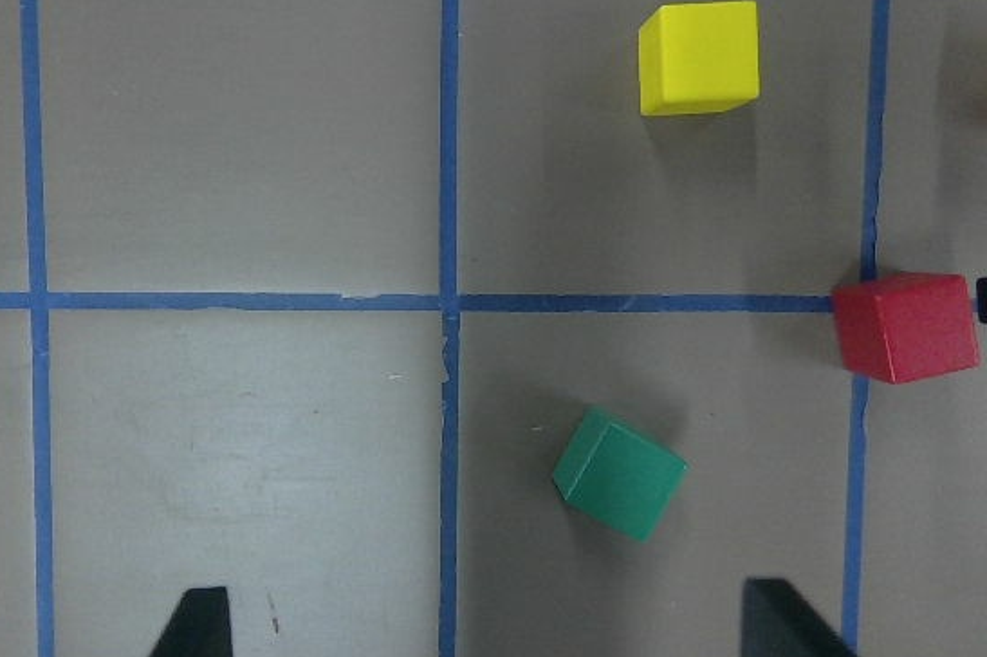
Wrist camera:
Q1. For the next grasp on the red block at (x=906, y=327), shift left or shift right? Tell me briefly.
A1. In this image, the red block at (x=906, y=327) sits on the gripper's right.

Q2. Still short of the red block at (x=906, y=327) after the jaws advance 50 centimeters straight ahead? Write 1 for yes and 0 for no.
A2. 0

